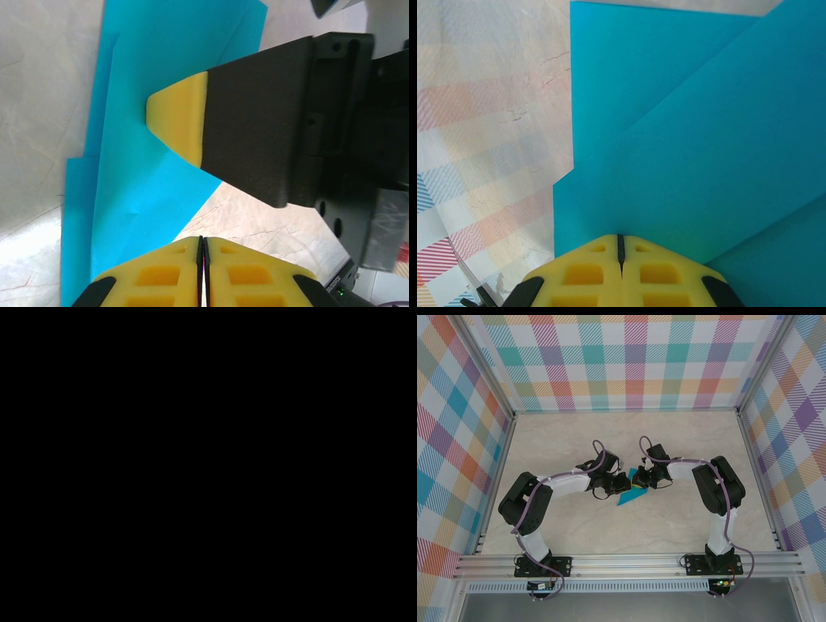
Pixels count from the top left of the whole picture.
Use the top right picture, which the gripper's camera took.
Input: What's the camera's distance to the marbled tabletop near <493, 96>?
A: 12.7 cm
B: 20.6 cm
Output: A
Input: Answer this for the image: the paper near <685, 160> closer to the camera than the point at <546, 150>?
A: Yes
B: No
Output: A
Input: Guess how far the point at <439, 44> is from the lens.
A: 15.5 cm
B: 7.9 cm
C: 30.5 cm
Output: A
Input: Depth of the point at <727, 221> from the viewer?
A: 12.4 cm
B: 6.1 cm
Output: B
